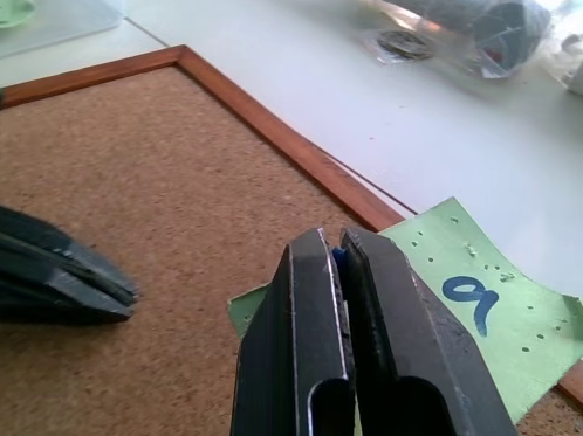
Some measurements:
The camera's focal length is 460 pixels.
The real-world distance between point <465, 350> and point <230, 260> is approximately 0.142 m.
From the lens, point <69, 132> is about 0.245 m away.
Point <230, 260> lies at roughly 0.197 m from the camera.
The range from the camera to point <103, 262> is 0.166 m.
